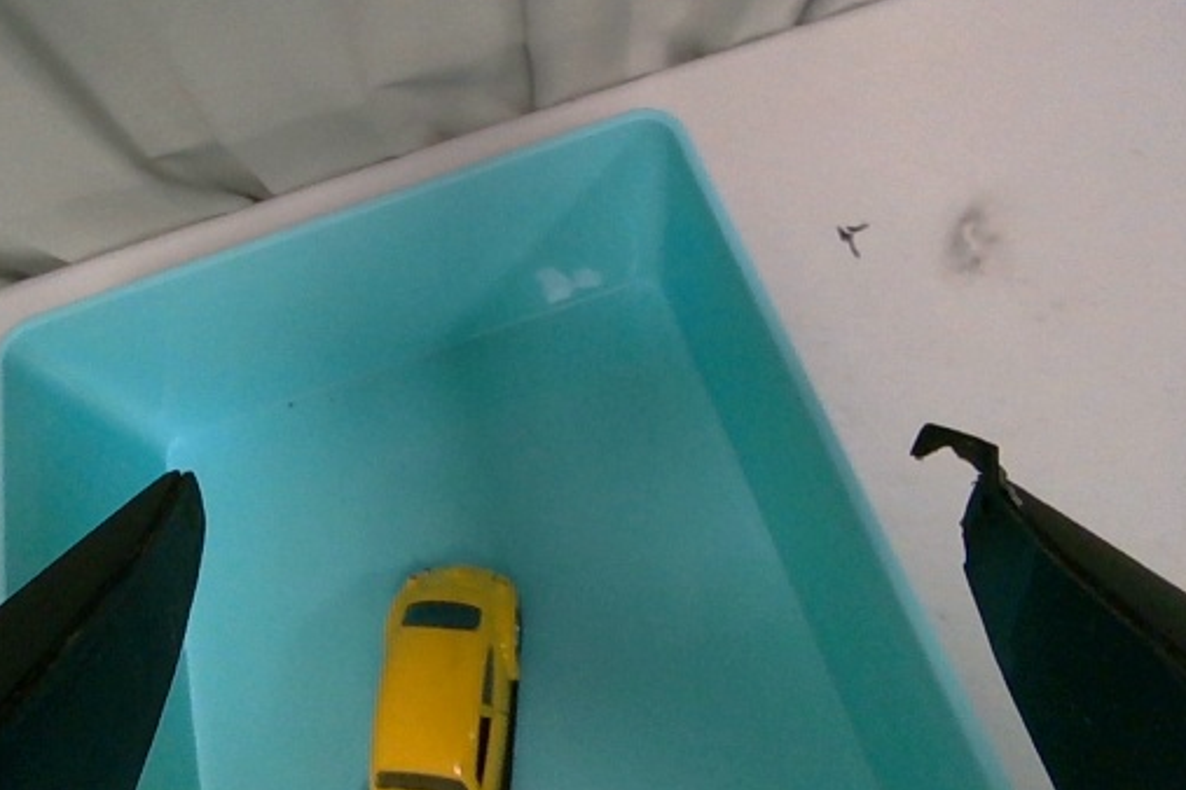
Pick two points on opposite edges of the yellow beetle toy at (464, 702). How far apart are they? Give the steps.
Actual size: about 4.6 cm
Endpoints: (381, 694), (516, 707)
Apparent size = sqrt((516 - 381)^2 + (707 - 694)^2) = 136 px
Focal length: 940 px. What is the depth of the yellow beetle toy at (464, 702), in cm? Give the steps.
Depth = focal length * actual size / apparent size = 940 * 4.6 / 136 = 31.8 cm
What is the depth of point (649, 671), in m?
0.321
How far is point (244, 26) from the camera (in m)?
0.313
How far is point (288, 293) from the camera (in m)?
0.327
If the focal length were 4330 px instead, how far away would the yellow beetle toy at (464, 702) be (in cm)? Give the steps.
Depth = focal length * actual size / apparent size = 4330 * 4.6 / 136 = 146.5 cm
